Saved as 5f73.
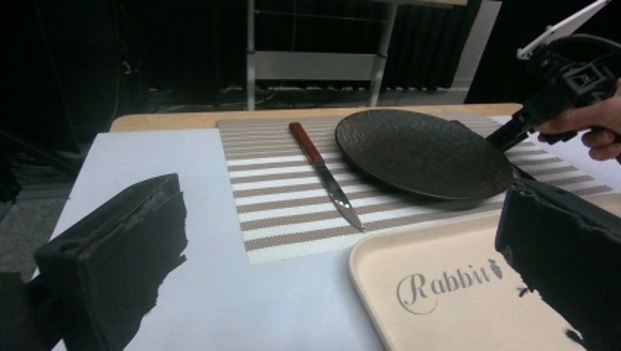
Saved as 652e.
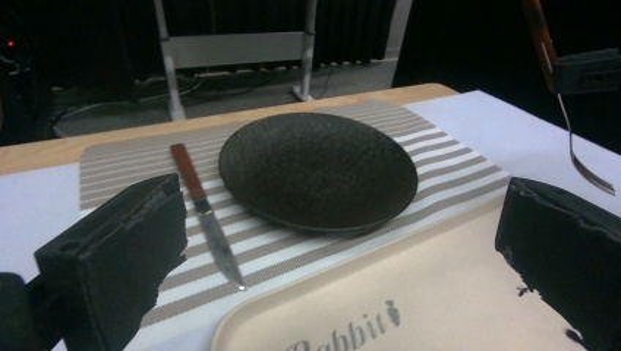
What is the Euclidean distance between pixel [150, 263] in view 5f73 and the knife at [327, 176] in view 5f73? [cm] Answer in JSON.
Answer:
{"answer_cm": 27.4}
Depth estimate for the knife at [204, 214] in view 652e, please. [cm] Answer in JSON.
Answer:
{"answer_cm": 28.7}
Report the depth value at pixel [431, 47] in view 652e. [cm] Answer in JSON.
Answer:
{"answer_cm": 139.1}
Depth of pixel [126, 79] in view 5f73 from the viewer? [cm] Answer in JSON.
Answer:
{"answer_cm": 143.2}
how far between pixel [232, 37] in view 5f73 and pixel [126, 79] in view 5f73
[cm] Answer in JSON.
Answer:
{"answer_cm": 69.3}
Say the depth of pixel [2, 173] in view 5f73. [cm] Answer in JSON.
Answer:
{"answer_cm": 110.3}
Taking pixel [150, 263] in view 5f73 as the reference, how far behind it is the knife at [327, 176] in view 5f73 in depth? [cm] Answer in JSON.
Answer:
{"answer_cm": 26.7}
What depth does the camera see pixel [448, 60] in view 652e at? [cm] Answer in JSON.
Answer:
{"answer_cm": 137.2}
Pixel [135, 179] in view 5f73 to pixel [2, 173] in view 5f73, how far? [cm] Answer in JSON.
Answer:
{"answer_cm": 120.0}
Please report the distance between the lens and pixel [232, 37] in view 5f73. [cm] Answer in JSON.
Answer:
{"answer_cm": 187.5}
